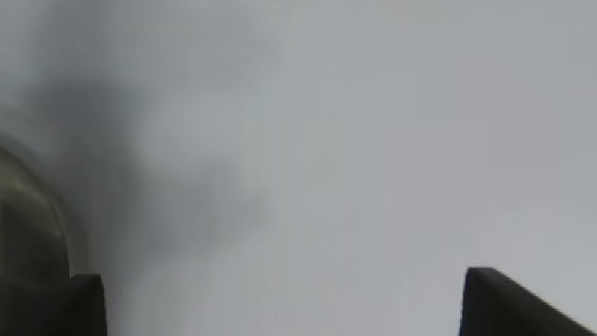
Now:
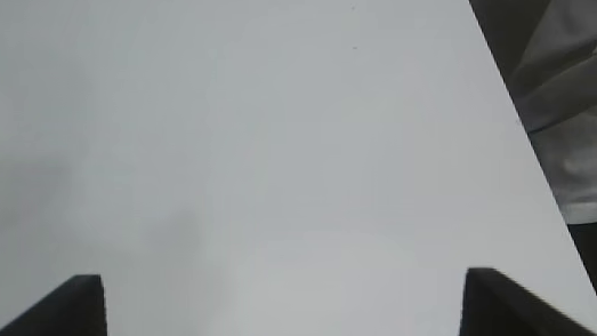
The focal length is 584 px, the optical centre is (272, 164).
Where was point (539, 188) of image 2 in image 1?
out of view
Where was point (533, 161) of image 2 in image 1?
out of view
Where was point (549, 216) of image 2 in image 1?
out of view
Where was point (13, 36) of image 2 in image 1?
[154, 130]
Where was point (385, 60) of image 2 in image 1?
[511, 180]
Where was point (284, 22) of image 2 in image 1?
[410, 120]
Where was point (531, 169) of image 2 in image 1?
out of view
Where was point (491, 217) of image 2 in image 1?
out of view
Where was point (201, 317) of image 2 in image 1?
out of view
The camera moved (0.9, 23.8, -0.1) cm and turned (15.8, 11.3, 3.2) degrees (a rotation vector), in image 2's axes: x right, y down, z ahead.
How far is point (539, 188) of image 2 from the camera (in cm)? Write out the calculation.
In image 1: out of view, so can't triangulate
Depth ≈ 42.5 cm
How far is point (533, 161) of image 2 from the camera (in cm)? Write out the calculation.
In image 1: out of view, so can't triangulate
Depth ≈ 44.2 cm
